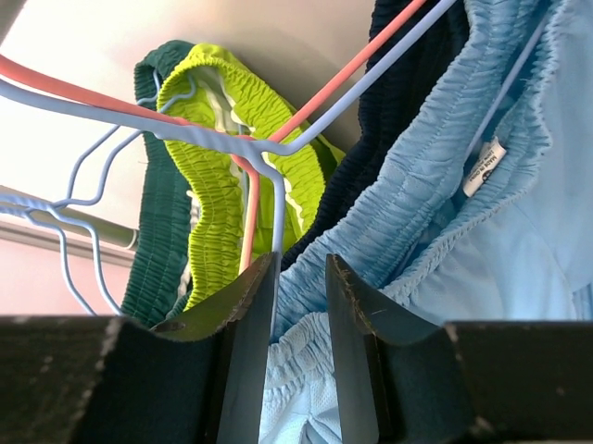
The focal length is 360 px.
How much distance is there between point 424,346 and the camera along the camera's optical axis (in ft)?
0.135

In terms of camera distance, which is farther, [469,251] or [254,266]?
[469,251]

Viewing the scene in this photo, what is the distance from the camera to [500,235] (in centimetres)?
19.5

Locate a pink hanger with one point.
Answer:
[352, 69]

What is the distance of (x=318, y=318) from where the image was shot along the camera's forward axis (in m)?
0.160

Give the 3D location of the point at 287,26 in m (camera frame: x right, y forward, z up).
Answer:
(-0.011, 0.309, 0.170)

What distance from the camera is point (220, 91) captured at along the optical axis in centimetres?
30.1

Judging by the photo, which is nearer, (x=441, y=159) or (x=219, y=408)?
(x=219, y=408)

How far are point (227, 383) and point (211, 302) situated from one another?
0.037m

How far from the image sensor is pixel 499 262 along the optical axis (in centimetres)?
19.7

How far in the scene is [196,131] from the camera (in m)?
0.110

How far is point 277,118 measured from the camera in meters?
0.293

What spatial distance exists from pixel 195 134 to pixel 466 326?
0.096 m

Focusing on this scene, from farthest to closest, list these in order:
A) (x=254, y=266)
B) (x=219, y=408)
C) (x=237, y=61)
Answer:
1. (x=237, y=61)
2. (x=254, y=266)
3. (x=219, y=408)

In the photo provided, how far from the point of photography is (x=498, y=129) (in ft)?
0.561

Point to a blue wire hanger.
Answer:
(139, 125)

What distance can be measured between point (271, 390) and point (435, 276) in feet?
0.316

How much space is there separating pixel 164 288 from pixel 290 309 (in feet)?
0.587

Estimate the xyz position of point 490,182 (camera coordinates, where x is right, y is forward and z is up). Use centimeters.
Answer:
(9.1, 17.3, 2.0)
